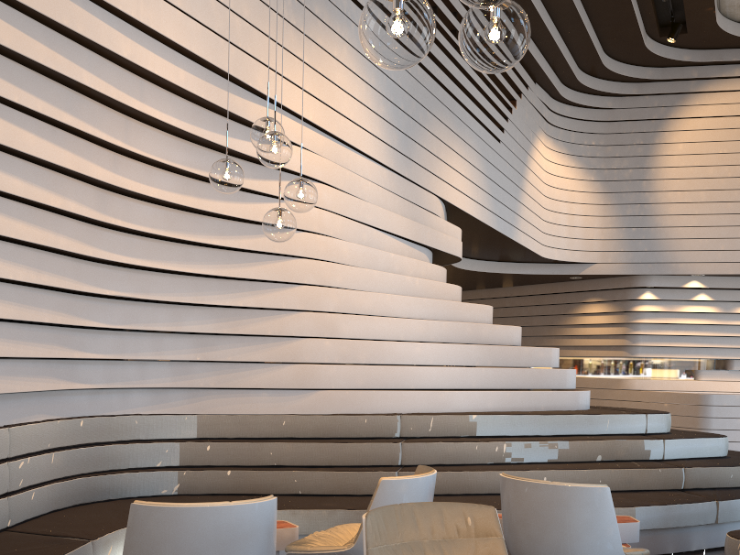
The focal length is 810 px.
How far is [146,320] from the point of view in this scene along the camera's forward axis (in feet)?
16.1

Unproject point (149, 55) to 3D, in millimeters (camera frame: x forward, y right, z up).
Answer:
(4174, -1098, 1094)

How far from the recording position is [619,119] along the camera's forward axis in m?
12.9

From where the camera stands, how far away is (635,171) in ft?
42.0

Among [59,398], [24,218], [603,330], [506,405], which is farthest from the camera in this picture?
[603,330]

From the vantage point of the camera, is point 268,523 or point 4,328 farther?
point 4,328

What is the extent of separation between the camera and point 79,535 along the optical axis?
3.90 metres

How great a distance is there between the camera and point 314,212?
566 centimetres

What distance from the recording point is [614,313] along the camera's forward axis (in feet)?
43.6

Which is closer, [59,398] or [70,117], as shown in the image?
[70,117]

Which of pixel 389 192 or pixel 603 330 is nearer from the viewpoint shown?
pixel 389 192

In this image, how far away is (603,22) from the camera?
36.7 feet

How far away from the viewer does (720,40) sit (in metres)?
12.2

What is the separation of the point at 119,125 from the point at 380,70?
2.98 m

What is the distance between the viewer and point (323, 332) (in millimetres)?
5626

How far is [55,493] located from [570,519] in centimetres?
286

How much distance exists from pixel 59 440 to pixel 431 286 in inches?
133

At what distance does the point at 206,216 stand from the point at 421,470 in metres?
2.10

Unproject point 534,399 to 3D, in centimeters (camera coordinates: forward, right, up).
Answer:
(646, 132, -98)

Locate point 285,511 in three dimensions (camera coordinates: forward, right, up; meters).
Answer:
(4.79, -0.52, -1.42)

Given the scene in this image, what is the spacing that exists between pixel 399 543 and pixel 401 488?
2.58 feet

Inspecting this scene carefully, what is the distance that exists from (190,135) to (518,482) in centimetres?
262

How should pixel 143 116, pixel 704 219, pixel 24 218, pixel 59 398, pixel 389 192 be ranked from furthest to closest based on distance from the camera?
1. pixel 704 219
2. pixel 389 192
3. pixel 59 398
4. pixel 143 116
5. pixel 24 218
